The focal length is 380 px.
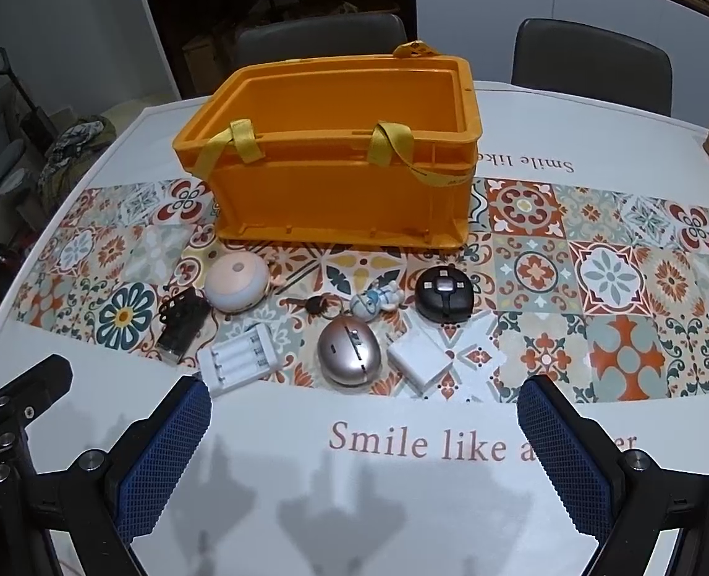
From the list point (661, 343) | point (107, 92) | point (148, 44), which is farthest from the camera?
point (107, 92)

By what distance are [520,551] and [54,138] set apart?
2.262m

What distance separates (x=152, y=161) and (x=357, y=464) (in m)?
0.599

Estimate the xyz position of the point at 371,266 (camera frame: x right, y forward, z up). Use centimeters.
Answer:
(1.8, 39.5, 2.2)

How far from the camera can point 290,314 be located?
1.222 feet

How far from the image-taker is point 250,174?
346mm

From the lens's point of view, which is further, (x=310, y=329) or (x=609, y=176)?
(x=609, y=176)

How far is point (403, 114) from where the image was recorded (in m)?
0.440

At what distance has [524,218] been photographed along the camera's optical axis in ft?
1.346

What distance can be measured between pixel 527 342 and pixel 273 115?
0.413 m

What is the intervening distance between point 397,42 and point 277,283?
1.871 feet

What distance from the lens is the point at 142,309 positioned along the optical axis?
1.304ft

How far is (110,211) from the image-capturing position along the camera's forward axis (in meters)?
0.523

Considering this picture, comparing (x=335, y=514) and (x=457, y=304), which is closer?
(x=335, y=514)

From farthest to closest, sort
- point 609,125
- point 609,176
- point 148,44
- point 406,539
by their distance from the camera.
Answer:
point 148,44, point 609,125, point 609,176, point 406,539

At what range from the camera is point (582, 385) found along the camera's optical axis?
292 millimetres

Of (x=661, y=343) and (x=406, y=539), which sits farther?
(x=661, y=343)

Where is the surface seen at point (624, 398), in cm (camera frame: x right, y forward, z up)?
(24.6, 27.6, -10.4)

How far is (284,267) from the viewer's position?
1.336 feet

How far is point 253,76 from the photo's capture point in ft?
1.397

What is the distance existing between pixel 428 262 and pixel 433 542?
268mm

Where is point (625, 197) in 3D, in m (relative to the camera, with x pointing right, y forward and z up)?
(0.369, 0.415, 0.120)

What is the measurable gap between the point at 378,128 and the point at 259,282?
186 mm
